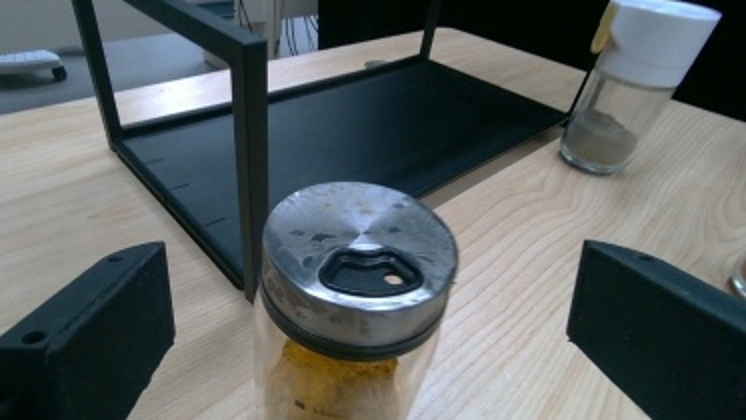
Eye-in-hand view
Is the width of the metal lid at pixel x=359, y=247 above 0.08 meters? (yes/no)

no

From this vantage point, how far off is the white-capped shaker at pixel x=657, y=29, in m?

0.292 meters

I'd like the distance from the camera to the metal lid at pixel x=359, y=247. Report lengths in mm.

119 millimeters

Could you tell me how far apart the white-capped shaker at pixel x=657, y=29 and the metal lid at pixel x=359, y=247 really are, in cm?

31.2 centimeters

